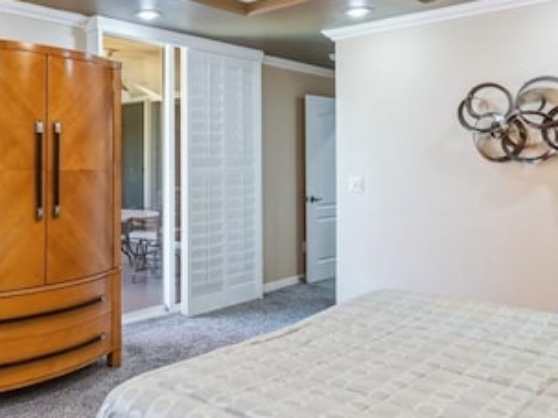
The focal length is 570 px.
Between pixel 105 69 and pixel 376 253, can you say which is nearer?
pixel 105 69

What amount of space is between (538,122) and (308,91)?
283cm

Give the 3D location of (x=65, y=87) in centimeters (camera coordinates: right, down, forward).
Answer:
(-121, -69, 304)

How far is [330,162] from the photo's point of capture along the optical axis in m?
6.41

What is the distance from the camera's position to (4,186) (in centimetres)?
281

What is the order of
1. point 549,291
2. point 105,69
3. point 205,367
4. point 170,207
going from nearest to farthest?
point 205,367 → point 105,69 → point 549,291 → point 170,207

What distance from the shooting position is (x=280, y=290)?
19.2 ft

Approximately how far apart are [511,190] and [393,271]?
40.3 inches

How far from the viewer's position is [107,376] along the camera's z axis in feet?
11.2

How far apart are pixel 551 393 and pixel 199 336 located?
2.87 metres

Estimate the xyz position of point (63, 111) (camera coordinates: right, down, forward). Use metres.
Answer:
(-1.22, -0.55, 3.04)

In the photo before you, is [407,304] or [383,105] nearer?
[407,304]

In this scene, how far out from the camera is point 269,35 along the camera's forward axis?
465 cm

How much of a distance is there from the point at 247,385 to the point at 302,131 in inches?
182

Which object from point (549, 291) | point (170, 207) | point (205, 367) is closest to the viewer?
point (205, 367)

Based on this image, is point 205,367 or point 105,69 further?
point 105,69

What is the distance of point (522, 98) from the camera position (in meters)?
3.85

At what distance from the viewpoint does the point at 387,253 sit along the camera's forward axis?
14.8 feet

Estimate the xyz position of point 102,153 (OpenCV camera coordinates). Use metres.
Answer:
(-1.08, -0.34, 3.34)

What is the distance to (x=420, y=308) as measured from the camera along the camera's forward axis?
8.72ft

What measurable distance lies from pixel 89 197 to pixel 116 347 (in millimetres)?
972

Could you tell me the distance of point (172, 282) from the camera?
4.87 metres

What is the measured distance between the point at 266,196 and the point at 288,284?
0.98 metres
